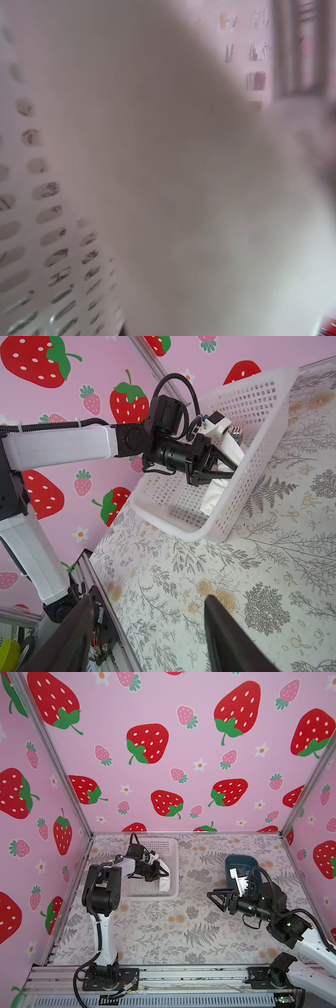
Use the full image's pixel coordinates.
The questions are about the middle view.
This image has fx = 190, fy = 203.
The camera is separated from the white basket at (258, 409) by 44.4 centimeters.
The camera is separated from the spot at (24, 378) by 51.6 centimeters.
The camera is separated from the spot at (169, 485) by 54.8 centimeters.
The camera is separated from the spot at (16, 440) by 25.5 centimeters.
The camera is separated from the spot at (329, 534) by 28.4 centimeters.
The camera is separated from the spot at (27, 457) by 27.0 centimeters.
